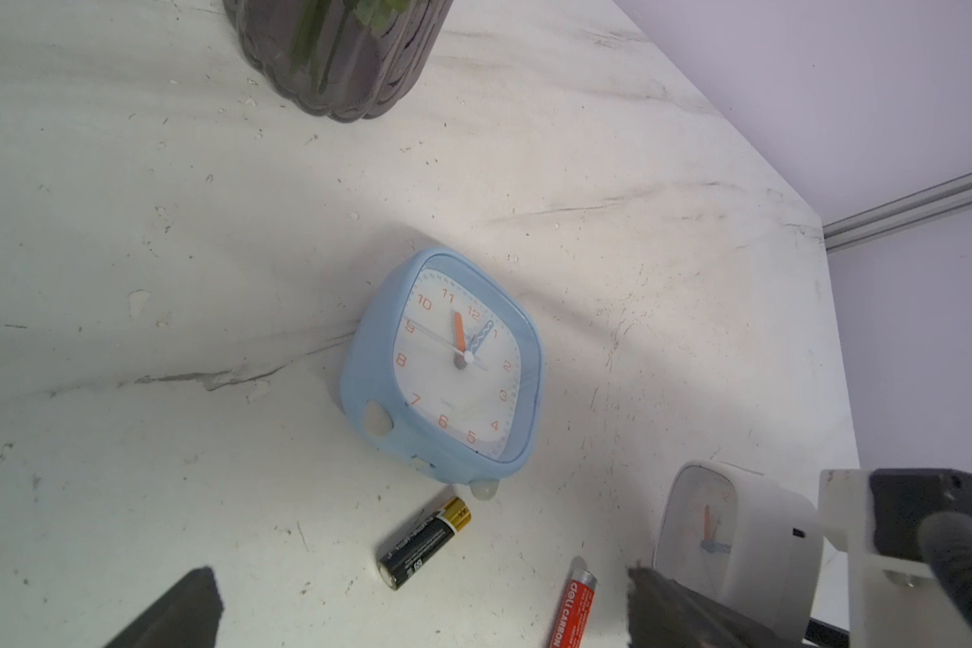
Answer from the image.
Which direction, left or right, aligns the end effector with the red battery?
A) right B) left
A)
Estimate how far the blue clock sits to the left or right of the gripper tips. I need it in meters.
Right by 0.008 metres.
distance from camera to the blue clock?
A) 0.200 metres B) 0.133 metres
A)
